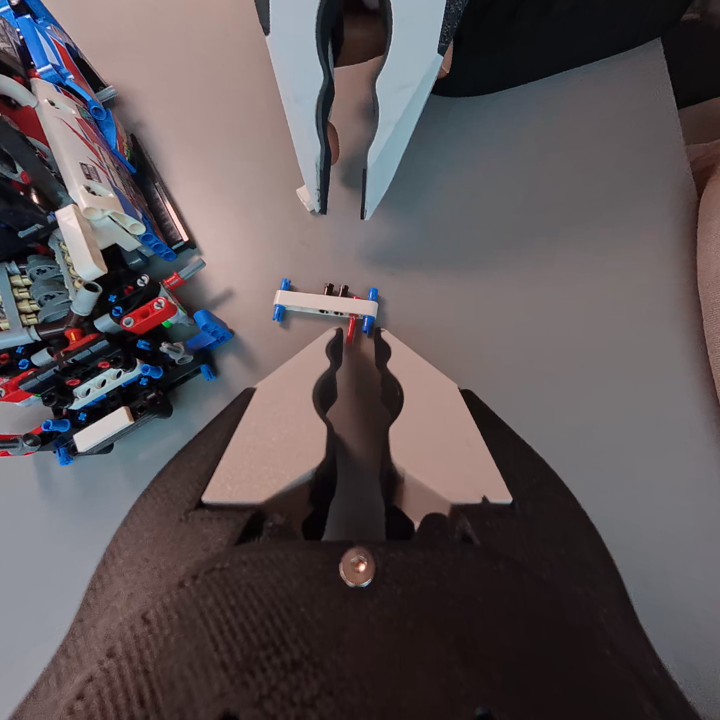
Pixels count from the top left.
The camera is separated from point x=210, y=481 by 7 centimeters.
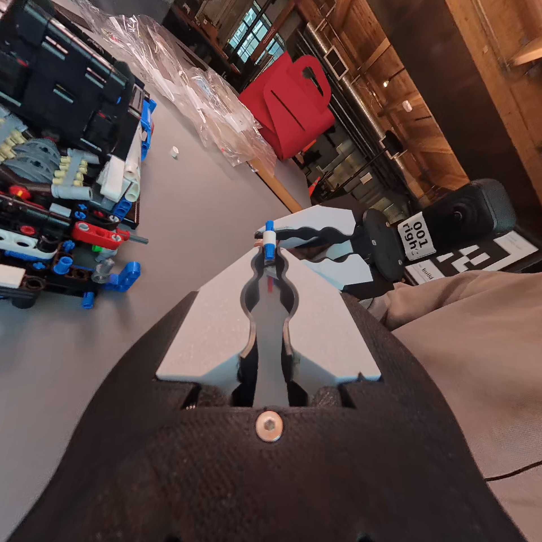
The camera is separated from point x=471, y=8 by 258 centimeters.
